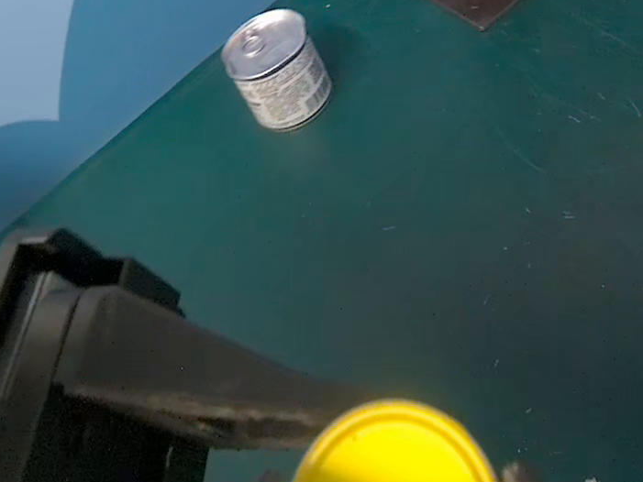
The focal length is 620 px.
How wide does the hand have to open to take the tin can located at [274, 67]? Roughly is fine.
roughly 3 in
The tin can located at [274, 67] — how long is it? Roughly is fine.
roughly 4 in
depth from camera for the tin can located at [274, 67]
Roughly is fine.
roughly 19 in
